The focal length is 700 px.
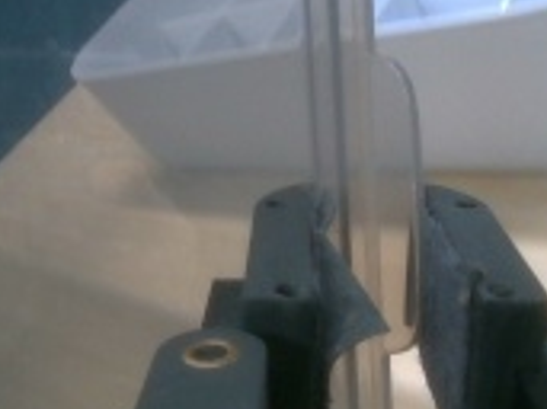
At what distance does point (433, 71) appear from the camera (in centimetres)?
24.4

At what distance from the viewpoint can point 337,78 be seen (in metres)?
0.087

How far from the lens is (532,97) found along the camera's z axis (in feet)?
0.762

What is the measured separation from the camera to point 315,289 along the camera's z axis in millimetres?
79

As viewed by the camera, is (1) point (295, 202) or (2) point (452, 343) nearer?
(2) point (452, 343)

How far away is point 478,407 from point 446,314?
0.46 inches

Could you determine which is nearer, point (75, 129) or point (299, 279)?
point (299, 279)

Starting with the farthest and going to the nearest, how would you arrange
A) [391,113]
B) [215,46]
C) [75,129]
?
[75,129] → [215,46] → [391,113]

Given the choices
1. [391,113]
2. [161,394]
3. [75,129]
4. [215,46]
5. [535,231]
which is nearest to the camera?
[161,394]

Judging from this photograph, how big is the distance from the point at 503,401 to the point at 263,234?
35 millimetres

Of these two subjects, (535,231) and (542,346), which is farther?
(535,231)

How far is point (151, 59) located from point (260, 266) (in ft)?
0.366

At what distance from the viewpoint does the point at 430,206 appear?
9.5 centimetres

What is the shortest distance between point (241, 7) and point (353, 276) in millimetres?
85

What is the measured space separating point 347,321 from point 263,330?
0.46 inches

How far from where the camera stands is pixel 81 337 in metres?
0.215

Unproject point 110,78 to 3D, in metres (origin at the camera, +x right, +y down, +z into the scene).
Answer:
(-0.045, -0.035, 0.195)

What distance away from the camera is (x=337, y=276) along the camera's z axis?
3.43 inches

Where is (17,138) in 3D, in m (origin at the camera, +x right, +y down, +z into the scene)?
(-0.086, -0.022, 0.238)

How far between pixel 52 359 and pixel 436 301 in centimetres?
17.2

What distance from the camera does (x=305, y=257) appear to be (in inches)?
3.38

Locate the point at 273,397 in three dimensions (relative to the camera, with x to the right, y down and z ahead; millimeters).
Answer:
(0, 22, 78)

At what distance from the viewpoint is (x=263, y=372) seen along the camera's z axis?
0.224 ft
